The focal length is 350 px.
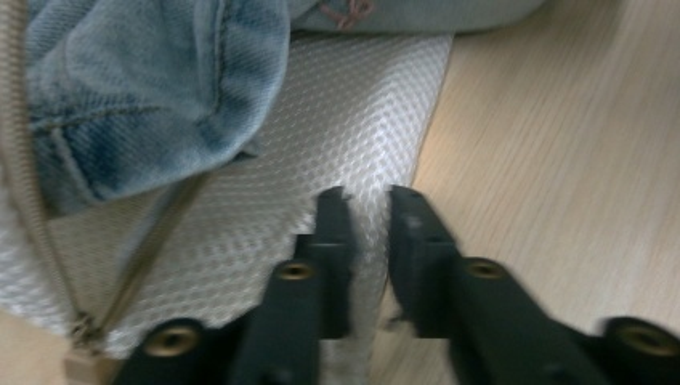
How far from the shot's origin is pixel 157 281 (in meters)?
0.09

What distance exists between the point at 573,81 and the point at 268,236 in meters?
0.13

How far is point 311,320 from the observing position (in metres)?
0.05

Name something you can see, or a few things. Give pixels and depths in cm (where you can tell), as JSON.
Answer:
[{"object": "denim", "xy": [135, 89]}, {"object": "beige zipper", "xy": [32, 233], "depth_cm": 8.3}, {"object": "white mesh", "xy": [353, 121]}]

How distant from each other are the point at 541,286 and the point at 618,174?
0.193ft

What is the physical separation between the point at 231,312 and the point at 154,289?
22 millimetres

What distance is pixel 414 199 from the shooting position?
0.09 metres

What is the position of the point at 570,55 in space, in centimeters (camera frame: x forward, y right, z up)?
(14.3, 9.5, 5.7)

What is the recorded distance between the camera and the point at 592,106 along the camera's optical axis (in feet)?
0.44

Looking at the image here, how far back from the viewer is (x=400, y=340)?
9.1 cm

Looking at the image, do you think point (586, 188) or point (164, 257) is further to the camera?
point (586, 188)

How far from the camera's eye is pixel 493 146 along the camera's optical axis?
12.9cm

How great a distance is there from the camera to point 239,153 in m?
0.11

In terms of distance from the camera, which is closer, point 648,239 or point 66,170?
point 66,170

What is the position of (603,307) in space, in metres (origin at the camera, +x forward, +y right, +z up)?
(0.100, 0.076, -0.033)

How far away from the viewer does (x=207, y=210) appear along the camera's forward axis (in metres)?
0.10

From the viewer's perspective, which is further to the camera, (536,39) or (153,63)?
(536,39)
